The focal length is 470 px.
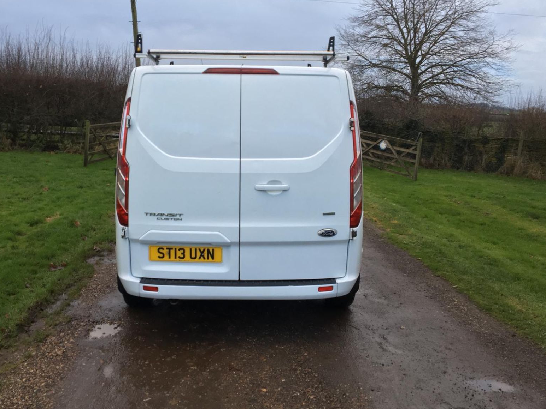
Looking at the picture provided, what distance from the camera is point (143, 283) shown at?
376 centimetres

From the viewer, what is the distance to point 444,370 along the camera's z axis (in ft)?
11.9

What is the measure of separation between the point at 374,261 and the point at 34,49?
21.9 m

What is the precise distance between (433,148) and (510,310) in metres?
16.6

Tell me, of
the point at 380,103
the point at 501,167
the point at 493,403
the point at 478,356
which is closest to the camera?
the point at 493,403

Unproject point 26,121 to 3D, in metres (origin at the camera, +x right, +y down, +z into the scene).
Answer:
(-9.62, -3.23, 17.83)

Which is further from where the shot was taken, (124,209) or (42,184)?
(42,184)

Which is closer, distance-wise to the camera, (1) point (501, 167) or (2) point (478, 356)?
(2) point (478, 356)

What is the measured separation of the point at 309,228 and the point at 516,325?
2.36 metres

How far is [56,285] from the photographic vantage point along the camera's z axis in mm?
4919

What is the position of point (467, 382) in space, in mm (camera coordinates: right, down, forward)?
(1405, 1291, 3474)

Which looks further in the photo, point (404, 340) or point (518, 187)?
point (518, 187)

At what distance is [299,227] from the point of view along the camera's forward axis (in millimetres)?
3697

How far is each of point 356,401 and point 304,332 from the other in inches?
42.6

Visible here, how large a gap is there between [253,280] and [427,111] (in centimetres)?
1970

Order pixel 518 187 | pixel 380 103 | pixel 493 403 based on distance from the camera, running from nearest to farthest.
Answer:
1. pixel 493 403
2. pixel 518 187
3. pixel 380 103

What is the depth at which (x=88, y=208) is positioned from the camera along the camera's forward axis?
8.73 m

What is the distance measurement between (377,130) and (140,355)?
791 inches

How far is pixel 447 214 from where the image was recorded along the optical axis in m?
10.5

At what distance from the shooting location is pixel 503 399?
328 centimetres

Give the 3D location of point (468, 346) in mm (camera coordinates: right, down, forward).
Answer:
(1657, 1206, 4052)

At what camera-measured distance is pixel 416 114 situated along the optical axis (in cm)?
2172

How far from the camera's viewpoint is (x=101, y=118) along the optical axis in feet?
62.8
